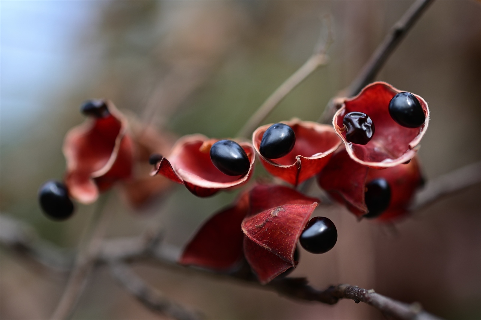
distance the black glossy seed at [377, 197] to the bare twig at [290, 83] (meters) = 0.03
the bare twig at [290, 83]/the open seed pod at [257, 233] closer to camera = open seed pod
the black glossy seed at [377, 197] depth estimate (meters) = 0.08
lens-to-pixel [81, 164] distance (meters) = 0.10
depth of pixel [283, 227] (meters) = 0.07
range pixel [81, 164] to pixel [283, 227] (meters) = 0.04
